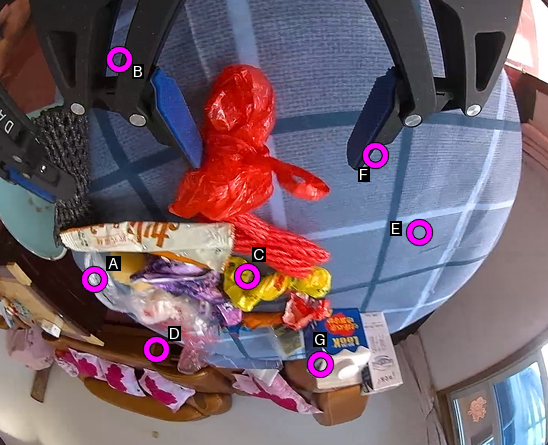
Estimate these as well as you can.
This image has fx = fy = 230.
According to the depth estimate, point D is 1.484 metres from the camera.
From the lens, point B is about 0.090 metres away.
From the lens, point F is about 0.158 metres away.
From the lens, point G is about 0.258 metres away.
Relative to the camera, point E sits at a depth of 0.215 metres.
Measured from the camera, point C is 0.222 metres away.
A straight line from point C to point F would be 0.159 metres long.
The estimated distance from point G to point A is 0.288 metres.
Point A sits 0.185 metres from the camera.
